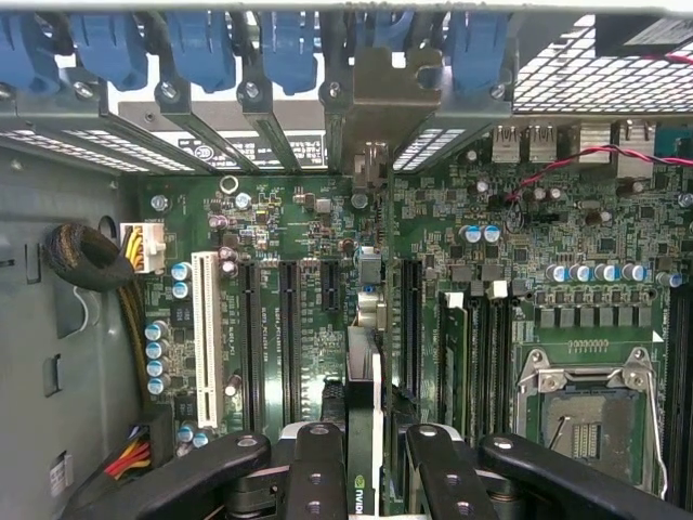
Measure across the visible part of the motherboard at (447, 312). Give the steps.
Physical size ≈ 27.4 cm
Edge pixels: (145, 297), (669, 323)
Size in the image = √((669 − 145)² + (323 − 297)²) = 525 px
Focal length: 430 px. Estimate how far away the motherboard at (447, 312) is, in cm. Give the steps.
Distance from the camera = focal length × physical size / size in the image = 430 × 27.4 / 525 = 22.4 cm
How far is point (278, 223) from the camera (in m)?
0.215
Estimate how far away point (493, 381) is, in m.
0.222
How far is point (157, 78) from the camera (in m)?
0.101
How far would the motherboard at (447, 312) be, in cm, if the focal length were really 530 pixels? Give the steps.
Distance from the camera = focal length × physical size / size in the image = 530 × 27.4 / 525 = 27.7 cm
